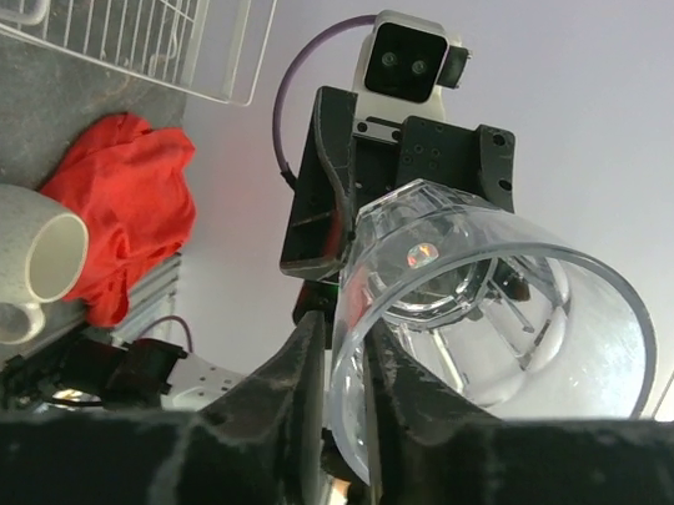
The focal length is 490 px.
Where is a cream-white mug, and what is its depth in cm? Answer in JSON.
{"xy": [30, 241], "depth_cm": 36.6}
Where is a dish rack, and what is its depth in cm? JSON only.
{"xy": [174, 16], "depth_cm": 66.0}
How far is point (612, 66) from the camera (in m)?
0.744
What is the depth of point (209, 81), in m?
0.815
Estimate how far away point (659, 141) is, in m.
0.765
